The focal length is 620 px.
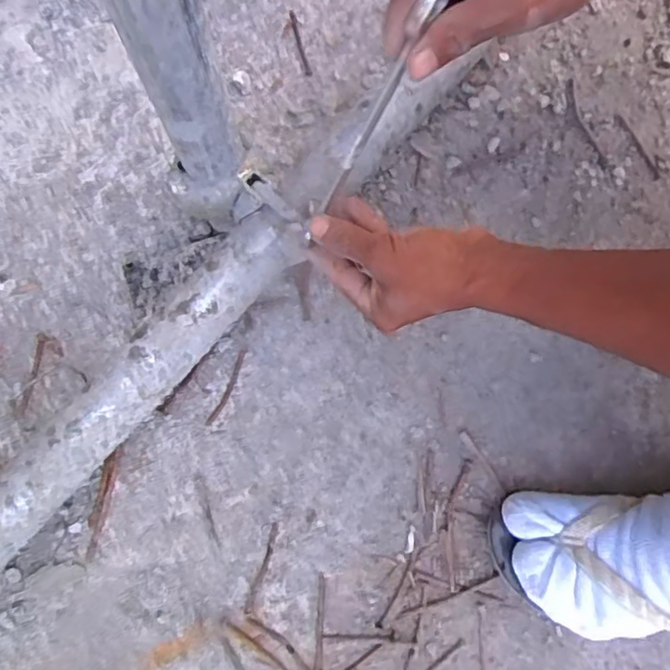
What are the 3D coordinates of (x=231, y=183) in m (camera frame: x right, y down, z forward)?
(-0.078, -0.114, 0.470)

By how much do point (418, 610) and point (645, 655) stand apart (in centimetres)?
18.6

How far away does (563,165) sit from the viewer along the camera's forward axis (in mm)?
595

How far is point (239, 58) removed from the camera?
2.020ft

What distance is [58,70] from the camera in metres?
0.607

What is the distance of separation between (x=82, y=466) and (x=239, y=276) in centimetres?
17.4

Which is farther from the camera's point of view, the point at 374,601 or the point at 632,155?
the point at 632,155

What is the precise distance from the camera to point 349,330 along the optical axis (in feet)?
1.846

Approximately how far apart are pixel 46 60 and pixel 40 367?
0.992 feet

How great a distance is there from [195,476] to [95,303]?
18.1 cm

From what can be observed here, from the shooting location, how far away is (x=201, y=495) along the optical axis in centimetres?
52.6

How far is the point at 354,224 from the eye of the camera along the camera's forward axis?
43.0 cm

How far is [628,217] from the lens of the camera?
0.585 metres

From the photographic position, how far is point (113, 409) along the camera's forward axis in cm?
43.8

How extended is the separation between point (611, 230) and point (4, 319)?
56.1 centimetres

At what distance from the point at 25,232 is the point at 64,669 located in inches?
14.84

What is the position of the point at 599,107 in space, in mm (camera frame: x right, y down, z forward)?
(259, -222, 611)

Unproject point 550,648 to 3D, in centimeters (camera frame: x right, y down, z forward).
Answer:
(17.4, 25.4, 50.4)

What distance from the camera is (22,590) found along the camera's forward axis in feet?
1.666

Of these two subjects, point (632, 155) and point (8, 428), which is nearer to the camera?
point (8, 428)
